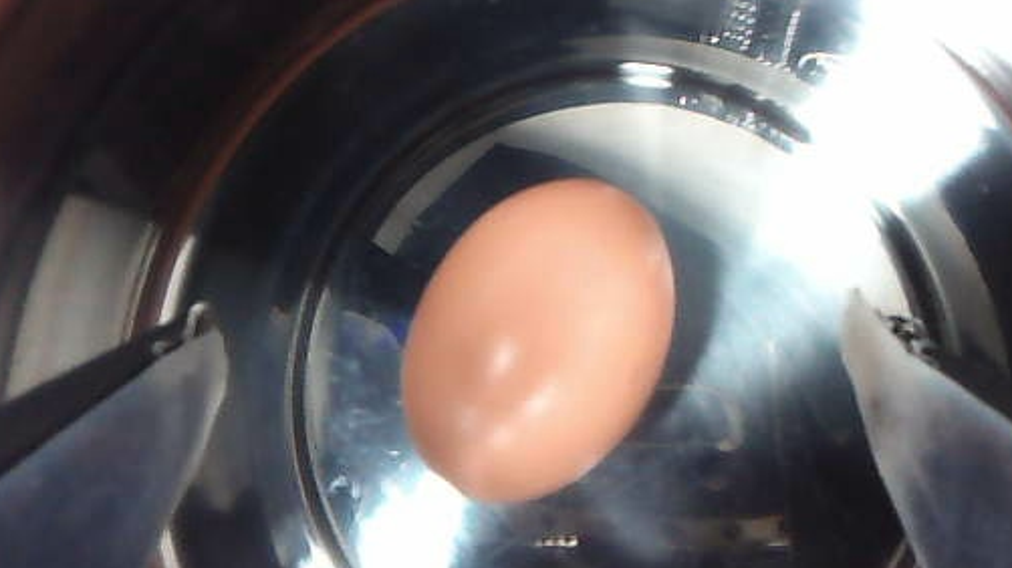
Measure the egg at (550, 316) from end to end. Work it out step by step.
Physical size ≈ 5.6 cm
Opposite edges: (463, 491), (615, 189)
Size in the image = √((615 - 463)² + (491 - 189)²) = 338 px
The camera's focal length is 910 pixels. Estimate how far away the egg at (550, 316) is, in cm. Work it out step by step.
Distance from the camera = focal length · physical size / size in the image = 910 · 5.6 / 338 = 15.1 cm
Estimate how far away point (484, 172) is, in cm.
21.7
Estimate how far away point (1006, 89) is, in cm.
16.3
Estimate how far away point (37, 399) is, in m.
0.098
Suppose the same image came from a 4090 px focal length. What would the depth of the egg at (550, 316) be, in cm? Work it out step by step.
Distance from the camera = focal length · physical size / size in the image = 4090 · 5.6 / 338 = 67.8 cm
